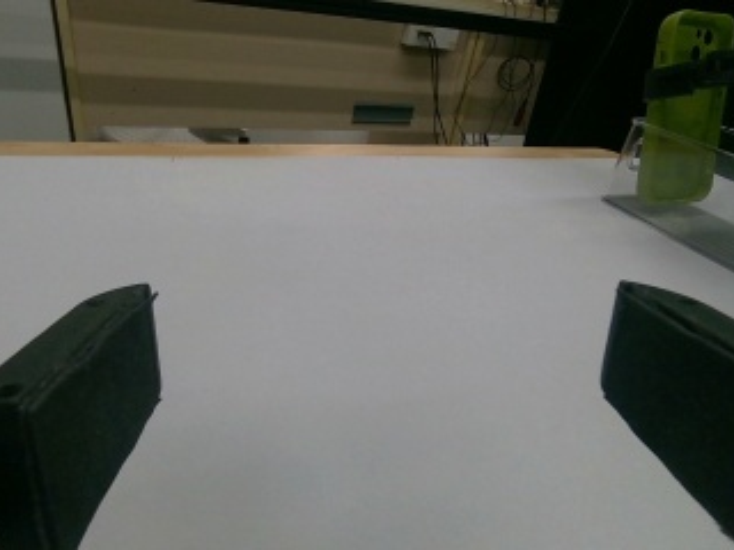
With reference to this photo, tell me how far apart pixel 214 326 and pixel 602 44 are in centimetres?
147.7

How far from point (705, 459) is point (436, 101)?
5.518 feet

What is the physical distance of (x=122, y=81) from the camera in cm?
124.5

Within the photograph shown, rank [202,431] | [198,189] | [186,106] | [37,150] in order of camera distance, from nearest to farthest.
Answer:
[202,431] < [198,189] < [37,150] < [186,106]

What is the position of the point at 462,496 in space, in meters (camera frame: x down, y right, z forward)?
(0.076, 0.032, 0.174)

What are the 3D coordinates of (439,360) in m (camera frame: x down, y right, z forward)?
(0.040, 0.033, 0.234)

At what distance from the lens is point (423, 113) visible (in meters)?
1.647

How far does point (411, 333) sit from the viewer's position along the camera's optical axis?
248mm

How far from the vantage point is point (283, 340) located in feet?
0.745

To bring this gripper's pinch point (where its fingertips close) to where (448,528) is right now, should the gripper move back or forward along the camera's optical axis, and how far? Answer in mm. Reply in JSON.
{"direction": "forward", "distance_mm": 48}

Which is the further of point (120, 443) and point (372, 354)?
point (372, 354)

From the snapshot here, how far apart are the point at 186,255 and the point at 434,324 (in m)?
0.142

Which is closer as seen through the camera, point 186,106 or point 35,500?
point 35,500

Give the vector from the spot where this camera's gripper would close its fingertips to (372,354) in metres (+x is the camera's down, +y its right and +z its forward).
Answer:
(0.029, 0.002, 0.116)

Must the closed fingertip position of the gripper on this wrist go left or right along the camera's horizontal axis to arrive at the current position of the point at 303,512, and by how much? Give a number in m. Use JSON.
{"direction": "left", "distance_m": 0.020}

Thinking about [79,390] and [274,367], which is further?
[274,367]

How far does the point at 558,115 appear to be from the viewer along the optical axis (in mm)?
1510

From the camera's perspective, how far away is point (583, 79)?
142.8 cm

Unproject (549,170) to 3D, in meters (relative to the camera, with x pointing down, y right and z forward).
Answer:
(-0.107, 0.186, 0.527)

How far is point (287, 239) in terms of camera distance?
311mm

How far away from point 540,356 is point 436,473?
97mm

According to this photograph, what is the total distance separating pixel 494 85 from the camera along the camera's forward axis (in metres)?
1.696

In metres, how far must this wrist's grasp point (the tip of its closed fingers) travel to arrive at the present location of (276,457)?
0.088

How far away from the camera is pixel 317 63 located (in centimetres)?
142.2

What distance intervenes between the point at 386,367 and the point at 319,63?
1376 millimetres

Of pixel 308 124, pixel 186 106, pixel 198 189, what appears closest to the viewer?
pixel 198 189

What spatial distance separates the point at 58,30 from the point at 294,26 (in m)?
0.588
